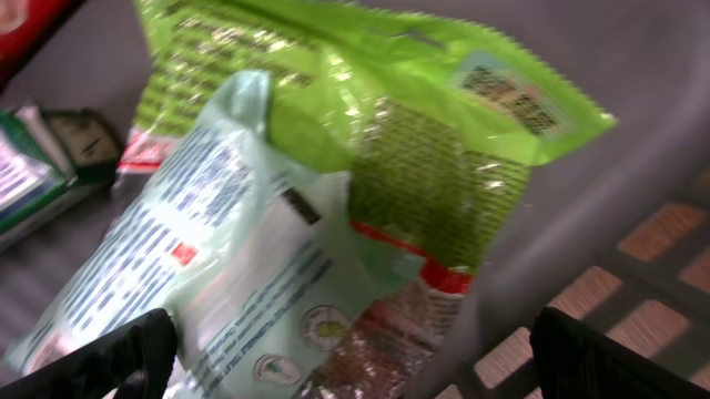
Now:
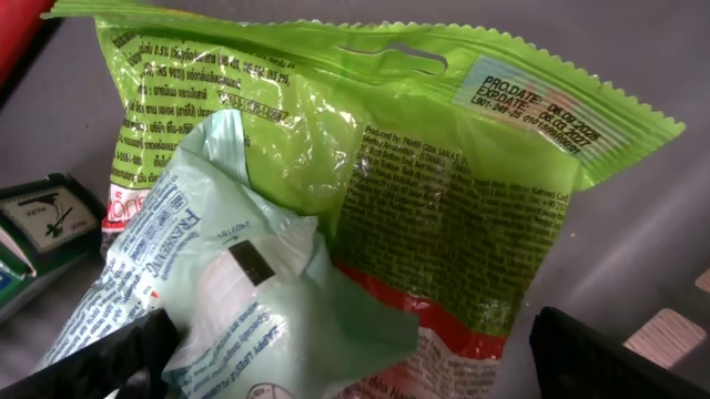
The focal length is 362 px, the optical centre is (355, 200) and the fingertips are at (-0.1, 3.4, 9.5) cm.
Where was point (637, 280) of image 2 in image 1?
[575, 244]
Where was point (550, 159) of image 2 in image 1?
[517, 137]
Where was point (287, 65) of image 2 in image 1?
[313, 38]
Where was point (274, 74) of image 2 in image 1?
[301, 44]
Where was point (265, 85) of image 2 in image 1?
[292, 53]
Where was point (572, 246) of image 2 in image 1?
[527, 214]
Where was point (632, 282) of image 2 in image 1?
[571, 245]
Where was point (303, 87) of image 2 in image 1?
[326, 58]
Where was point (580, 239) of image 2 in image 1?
[534, 208]
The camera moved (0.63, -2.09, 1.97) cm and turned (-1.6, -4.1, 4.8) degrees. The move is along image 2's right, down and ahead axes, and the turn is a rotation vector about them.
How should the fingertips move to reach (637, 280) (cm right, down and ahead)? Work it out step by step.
Same point in image 1: (575, 244)
Lens distortion: small
Without the rotation = (575, 244) rotated by (1.6, 4.1, -4.8) degrees = (614, 215)
Shift in y = 215 − 280 = -65 px
Pixels from centre = 215 − 200 = 15 px
Depth = (focal length × move down − pixels from centre × move ahead) ÷ shift = (362 × (-2.09) − 15 × 1.97) ÷ (-65) = (-756.58 − 29.55) ÷ (-65) = -786.13 ÷ (-65) = 12.1 cm
Right of the camera ≈ 9.6 cm
Down from the camera ≈ 2.7 cm
Offset = (right, down, depth) − fingertips = (9.6, 2.7, 12.1) − (-0.1, 3.4, 9.5) = (9.7, -0.7, 2.6) cm
Is that point where the fingertips would close? no
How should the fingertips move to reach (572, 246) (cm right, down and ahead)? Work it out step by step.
Same point in image 1: (527, 214)
Lens distortion: small
Without the rotation = (527, 214) rotated by (1.6, 4.1, -4.8) degrees = (560, 188)
Shift in y = 188 − 246 = -58 px
Pixels from centre = 188 − 200 = -12 px
Depth = (focal length × move down − pixels from centre × move ahead) ÷ shift = (362 × (-2.09) − (-12) × 1.97) ÷ (-58) = (-756.58 − (-23.64)) ÷ (-58) = -732.94 ÷ (-58) = 12.6 cm
Right of the camera = (x − centre x) × depth ÷ focal length = (572 − 355) × 12.6 ÷ 362 = 7.6 cm
Down from the camera = (y − centre y) × depth ÷ focal length = (246 − 200) × 12.6 ÷ 362 = 1.6 cm
Offset = (right, down, depth) − fingertips = (7.6, 1.6, 12.6) − (-0.1, 3.4, 9.5) = (7.7, -1.8, 3.1) cm
Is that point where the fingertips would close? no
